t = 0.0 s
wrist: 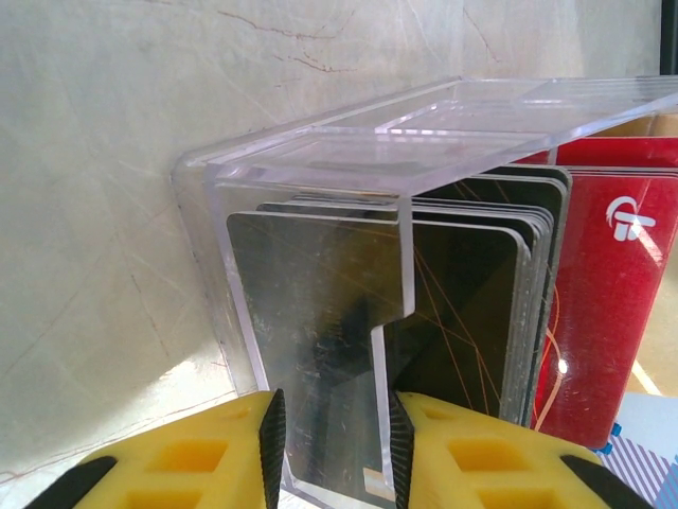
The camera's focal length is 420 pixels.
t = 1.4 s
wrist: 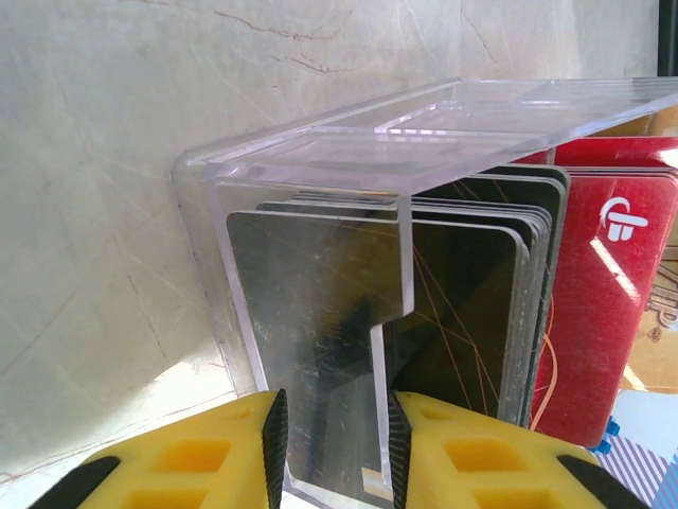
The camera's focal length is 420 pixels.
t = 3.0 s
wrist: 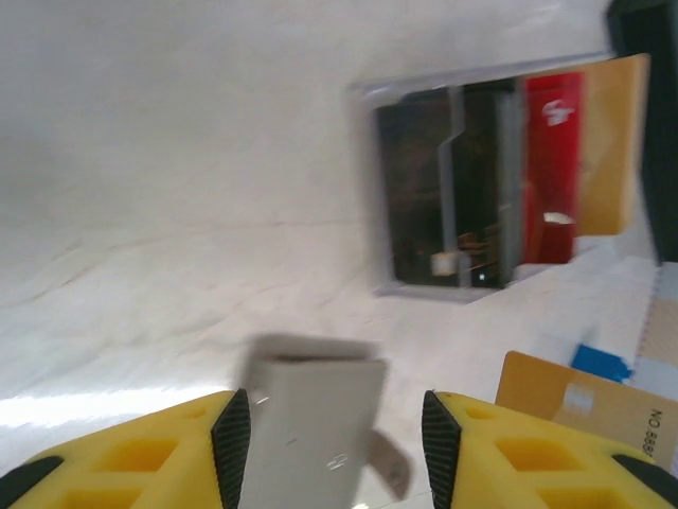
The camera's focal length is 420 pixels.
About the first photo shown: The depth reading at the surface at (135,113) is 3.0 inches.
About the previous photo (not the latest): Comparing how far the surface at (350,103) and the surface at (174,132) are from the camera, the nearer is the surface at (174,132).
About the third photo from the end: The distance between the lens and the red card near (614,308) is 4.0 inches.
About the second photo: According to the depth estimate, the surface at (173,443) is 2.6 inches from the camera.
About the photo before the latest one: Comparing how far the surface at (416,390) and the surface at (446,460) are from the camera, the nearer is the surface at (446,460).
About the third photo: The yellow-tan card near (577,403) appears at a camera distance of 5.8 inches.
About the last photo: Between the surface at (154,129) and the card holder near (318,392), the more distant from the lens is the card holder near (318,392).
